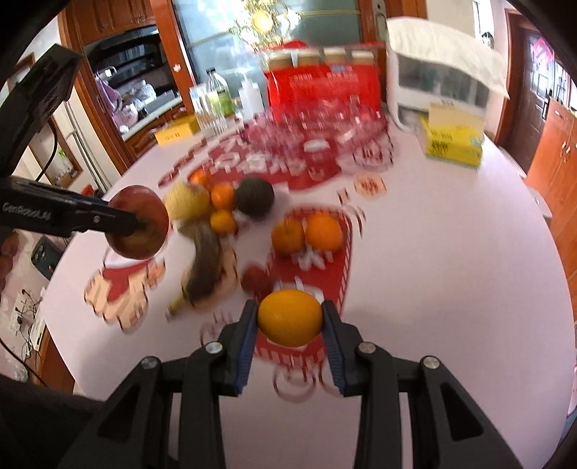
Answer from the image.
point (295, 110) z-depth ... 43.8cm
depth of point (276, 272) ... 25.0cm
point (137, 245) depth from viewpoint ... 14.6cm
